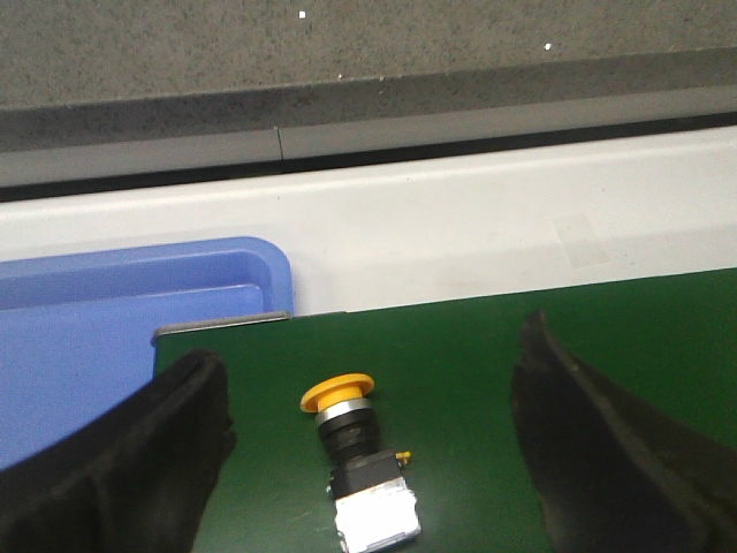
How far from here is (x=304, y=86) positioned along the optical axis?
1.342 feet

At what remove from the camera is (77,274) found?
39.2cm

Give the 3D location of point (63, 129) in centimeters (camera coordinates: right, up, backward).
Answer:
(-22.1, 8.8, -41.2)

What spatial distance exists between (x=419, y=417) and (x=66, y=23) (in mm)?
403

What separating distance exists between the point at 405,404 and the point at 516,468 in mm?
63

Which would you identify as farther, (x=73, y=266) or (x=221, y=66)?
(x=221, y=66)

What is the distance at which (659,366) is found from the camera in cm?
31.2

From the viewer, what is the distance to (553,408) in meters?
0.095

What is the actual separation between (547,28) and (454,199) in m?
0.150

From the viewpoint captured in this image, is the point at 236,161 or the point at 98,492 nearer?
the point at 98,492

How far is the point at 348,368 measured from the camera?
1.030ft

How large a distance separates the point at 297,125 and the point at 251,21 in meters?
0.093

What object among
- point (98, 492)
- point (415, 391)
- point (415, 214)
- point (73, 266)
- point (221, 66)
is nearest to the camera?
point (98, 492)

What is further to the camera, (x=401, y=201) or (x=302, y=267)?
(x=401, y=201)

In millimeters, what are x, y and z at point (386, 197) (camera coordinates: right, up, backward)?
(14, 44, -470)

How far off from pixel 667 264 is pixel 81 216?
0.458 m

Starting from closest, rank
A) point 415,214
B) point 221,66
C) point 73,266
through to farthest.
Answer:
point 73,266 < point 221,66 < point 415,214

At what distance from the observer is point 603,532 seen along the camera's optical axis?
0.079 m

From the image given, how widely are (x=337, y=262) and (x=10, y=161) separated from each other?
0.259 meters

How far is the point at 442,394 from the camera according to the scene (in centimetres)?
30.5

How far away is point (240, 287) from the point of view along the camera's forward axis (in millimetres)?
414

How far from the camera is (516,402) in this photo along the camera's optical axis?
0.110m

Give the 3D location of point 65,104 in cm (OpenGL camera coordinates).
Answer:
(-21.1, 10.1, -39.4)
